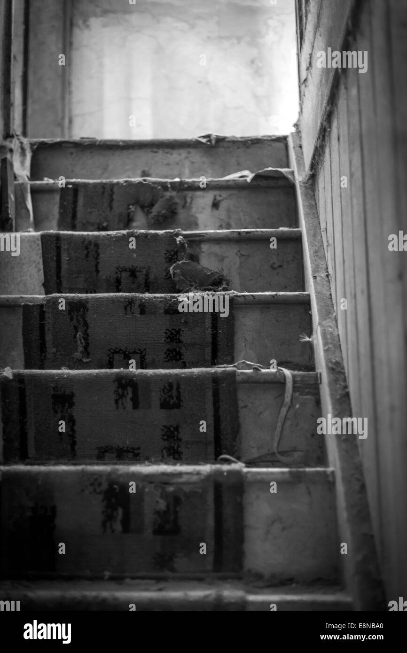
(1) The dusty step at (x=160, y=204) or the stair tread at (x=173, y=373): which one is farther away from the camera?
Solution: the dusty step
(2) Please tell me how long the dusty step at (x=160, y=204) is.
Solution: 79.9cm
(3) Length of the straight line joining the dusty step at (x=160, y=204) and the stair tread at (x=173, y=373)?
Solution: 70.2cm
